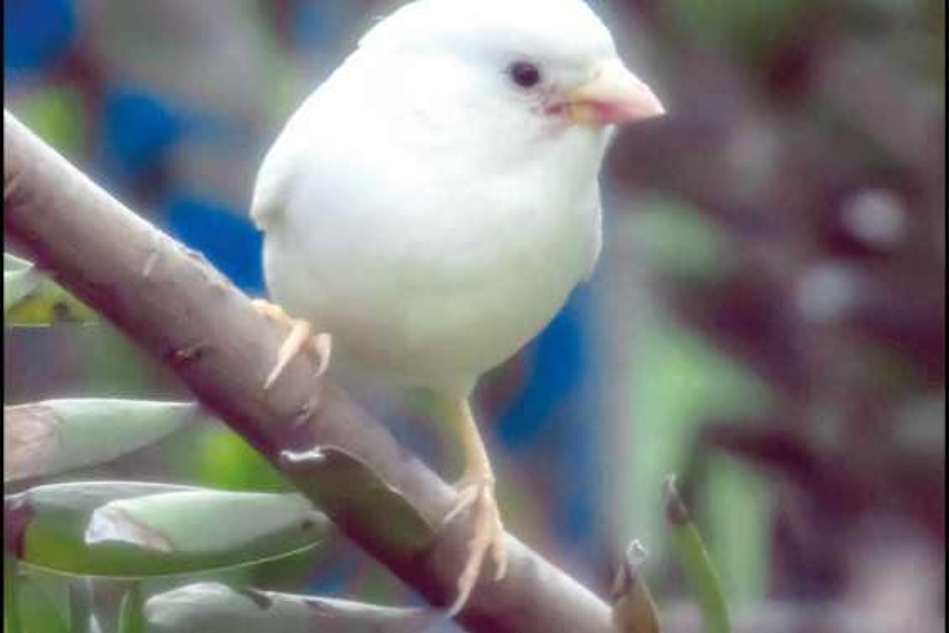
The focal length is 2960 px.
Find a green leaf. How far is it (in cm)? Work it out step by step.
Position in the image: (157, 529)
Edge pixels: (5, 523), (328, 529)
Size in the image = sqrt((328 - 5)^2 + (529 - 523)^2) = 323 px
Physical size: about 4.9 cm
Distance from the camera = focal length * physical size / size in the image = 2960 * 4.9 / 323 = 44.9 cm
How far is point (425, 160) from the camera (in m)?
0.491
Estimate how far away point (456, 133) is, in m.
0.504
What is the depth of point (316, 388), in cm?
46.4
